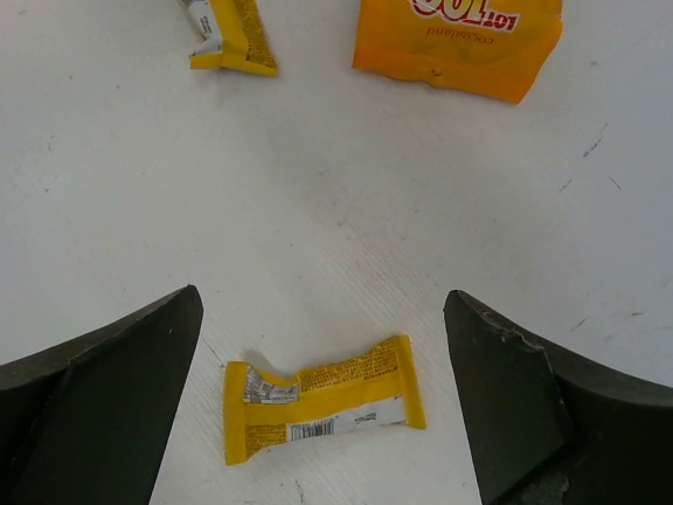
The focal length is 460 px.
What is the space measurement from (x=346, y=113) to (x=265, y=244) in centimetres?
11.6

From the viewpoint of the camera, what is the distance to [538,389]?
8.2cm

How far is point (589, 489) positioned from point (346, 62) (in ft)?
1.11

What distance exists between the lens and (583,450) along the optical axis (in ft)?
0.22

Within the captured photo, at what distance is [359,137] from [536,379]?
28.5cm

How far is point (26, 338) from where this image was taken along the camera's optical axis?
12.91 inches

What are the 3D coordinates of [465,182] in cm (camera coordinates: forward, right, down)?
(34.1, 9.7, -5.2)

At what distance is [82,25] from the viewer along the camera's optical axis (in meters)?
0.35

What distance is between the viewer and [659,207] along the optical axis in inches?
13.37

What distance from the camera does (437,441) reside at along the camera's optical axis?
0.32 meters

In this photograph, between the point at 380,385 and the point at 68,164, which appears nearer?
the point at 380,385

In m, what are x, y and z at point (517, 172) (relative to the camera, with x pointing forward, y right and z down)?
(0.342, 0.136, -0.060)

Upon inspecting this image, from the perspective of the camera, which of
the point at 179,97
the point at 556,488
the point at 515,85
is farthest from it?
the point at 179,97

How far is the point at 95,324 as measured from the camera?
0.33 metres

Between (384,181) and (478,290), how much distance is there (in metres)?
0.10

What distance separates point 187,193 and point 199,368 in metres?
0.13

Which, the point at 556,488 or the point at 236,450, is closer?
the point at 556,488

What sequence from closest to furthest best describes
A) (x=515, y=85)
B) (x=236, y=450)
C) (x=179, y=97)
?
(x=236, y=450) < (x=515, y=85) < (x=179, y=97)

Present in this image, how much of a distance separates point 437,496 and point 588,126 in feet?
0.97

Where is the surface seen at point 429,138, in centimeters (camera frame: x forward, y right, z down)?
(34.5, 7.0, -8.6)

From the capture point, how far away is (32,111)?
347 millimetres

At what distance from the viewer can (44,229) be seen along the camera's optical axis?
0.34m

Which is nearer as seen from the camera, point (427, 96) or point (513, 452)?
point (513, 452)
